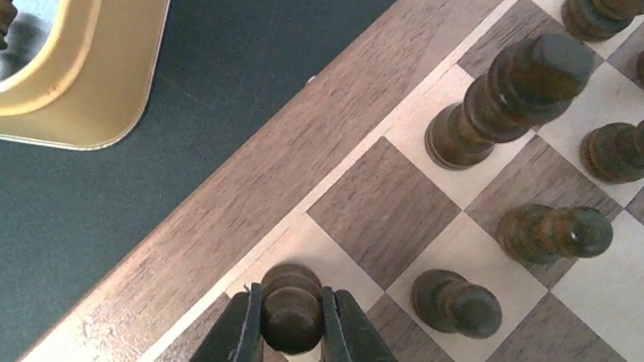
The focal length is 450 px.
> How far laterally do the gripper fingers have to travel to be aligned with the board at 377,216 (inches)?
0.9 right
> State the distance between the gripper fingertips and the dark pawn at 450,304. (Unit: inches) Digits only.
1.3
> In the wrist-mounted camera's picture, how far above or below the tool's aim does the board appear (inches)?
0.2 up
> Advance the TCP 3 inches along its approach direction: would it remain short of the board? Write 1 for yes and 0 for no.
0
